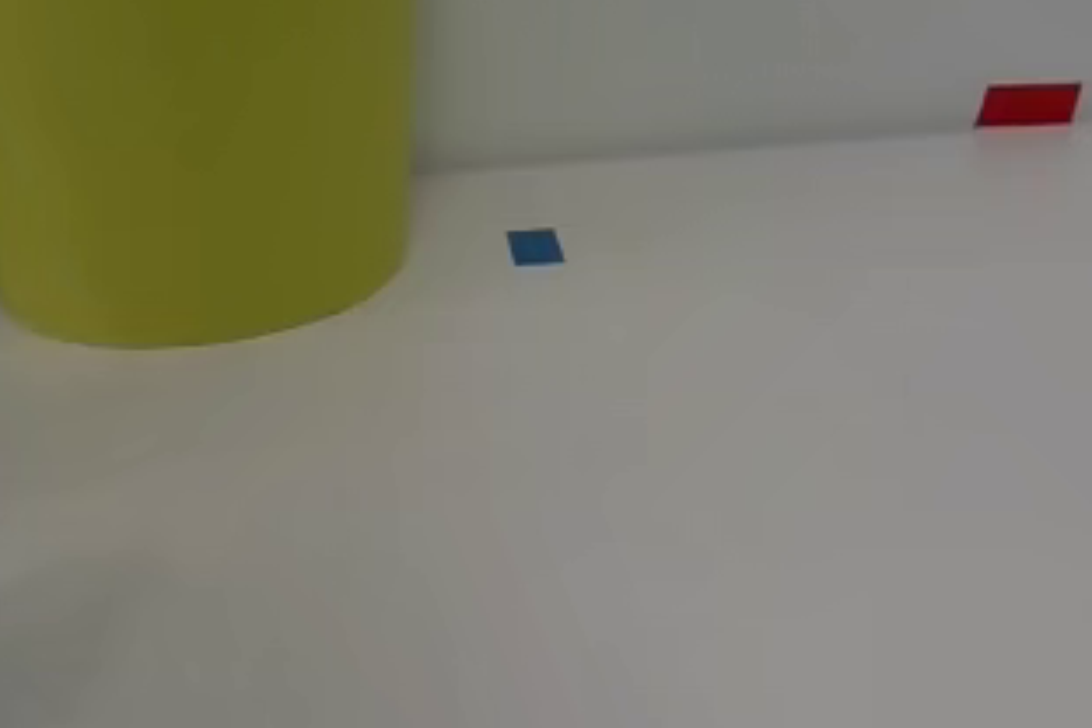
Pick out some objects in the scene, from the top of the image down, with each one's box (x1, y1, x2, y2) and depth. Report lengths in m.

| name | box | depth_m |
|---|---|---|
| red tape piece | [976, 84, 1082, 130] | 0.616 |
| blue tape piece | [508, 228, 564, 266] | 0.524 |

